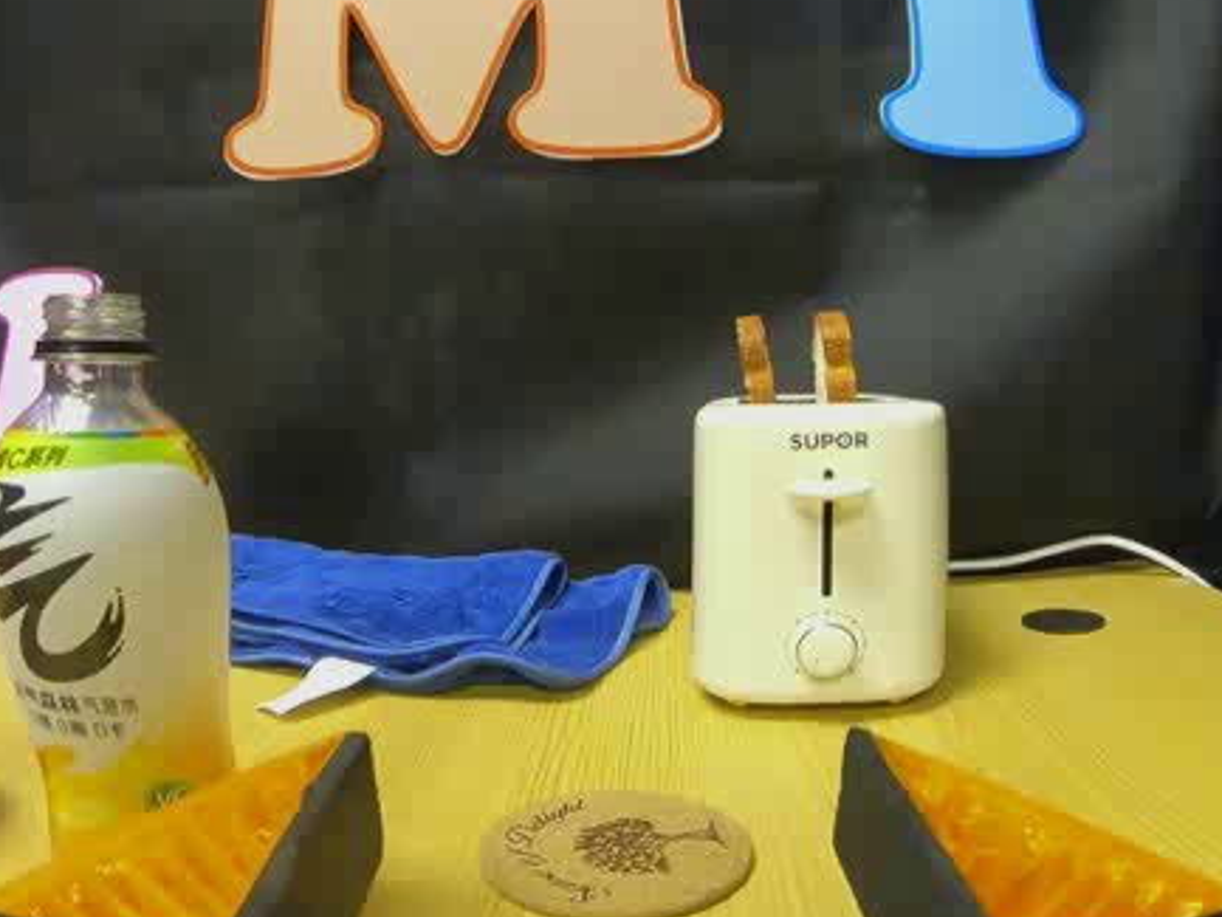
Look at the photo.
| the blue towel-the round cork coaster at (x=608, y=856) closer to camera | The round cork coaster. |
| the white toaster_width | 12.1 centimetres. |
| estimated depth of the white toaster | 39.7 centimetres. |
